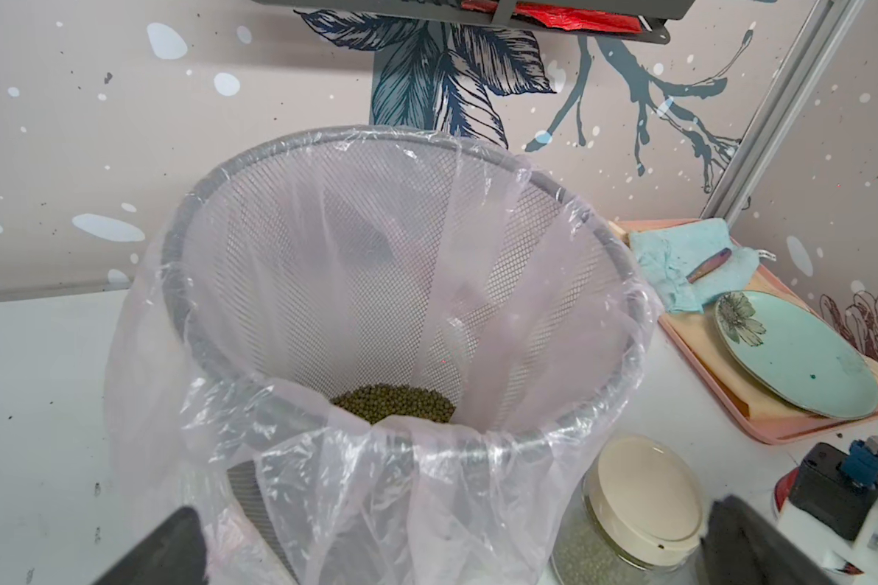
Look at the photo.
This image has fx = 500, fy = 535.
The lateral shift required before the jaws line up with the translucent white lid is 14 cm to the right.
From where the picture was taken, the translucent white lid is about 35 cm away.
